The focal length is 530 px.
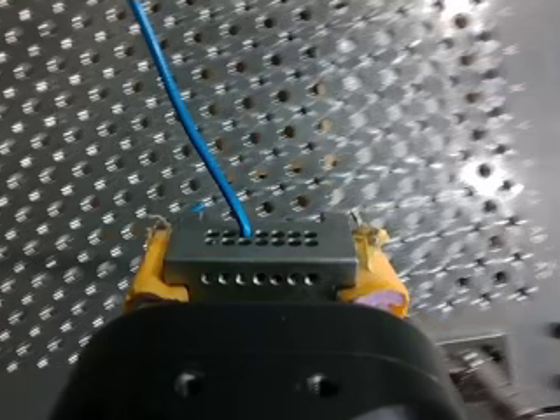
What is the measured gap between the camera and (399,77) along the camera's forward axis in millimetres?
299

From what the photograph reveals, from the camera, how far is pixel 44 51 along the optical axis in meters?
0.297

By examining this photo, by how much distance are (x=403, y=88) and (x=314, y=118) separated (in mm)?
52

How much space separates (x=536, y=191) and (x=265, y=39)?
0.570ft

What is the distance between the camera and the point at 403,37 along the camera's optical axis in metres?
0.295

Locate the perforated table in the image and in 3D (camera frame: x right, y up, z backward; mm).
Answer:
[21,175], at (-151, 20, -306)

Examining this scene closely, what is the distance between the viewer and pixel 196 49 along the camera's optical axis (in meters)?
0.295

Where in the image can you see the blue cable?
(188, 123)

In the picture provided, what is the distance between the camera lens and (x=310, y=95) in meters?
0.303

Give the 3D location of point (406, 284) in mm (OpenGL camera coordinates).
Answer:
(74, -44, -310)

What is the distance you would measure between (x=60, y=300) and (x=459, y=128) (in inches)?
9.96

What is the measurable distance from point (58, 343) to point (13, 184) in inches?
3.91

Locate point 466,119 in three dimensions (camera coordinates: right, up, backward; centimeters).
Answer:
(10.4, 5.0, -30.0)

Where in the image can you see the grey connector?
(240, 254)

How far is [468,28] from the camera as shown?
294mm

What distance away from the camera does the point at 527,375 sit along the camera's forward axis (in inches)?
12.22

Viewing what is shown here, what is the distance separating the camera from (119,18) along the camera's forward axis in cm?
29.4
